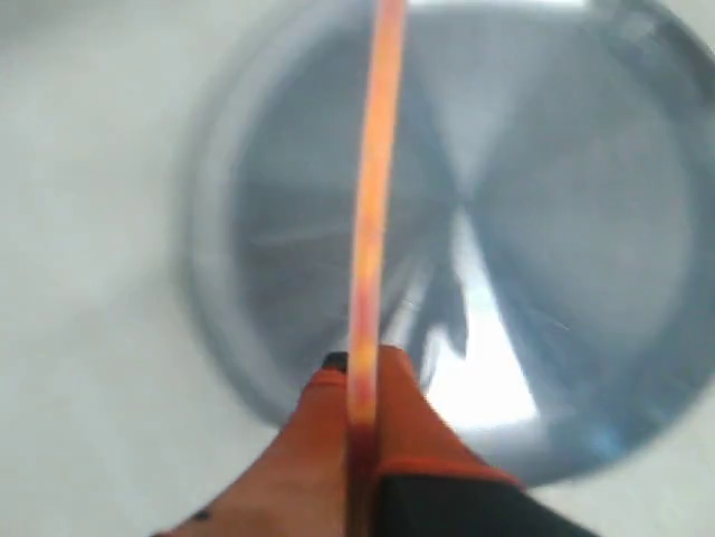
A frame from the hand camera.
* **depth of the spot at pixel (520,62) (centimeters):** 26.5
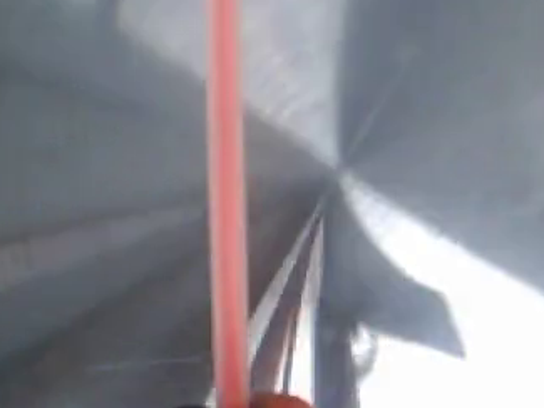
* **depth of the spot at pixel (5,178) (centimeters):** 19.3
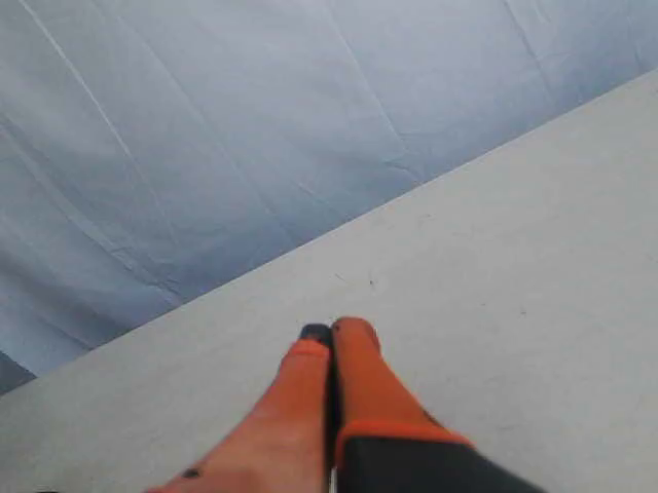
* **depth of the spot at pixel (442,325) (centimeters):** 42.2
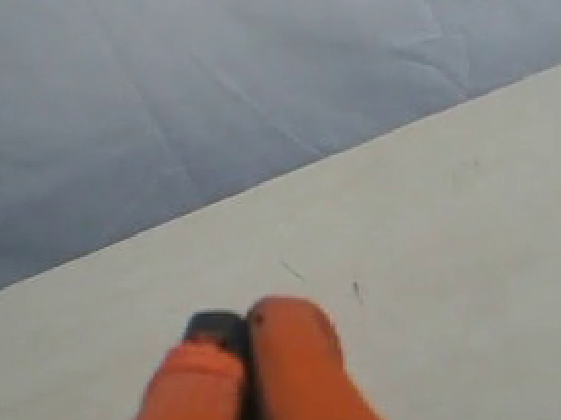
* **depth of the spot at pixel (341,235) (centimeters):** 59.1
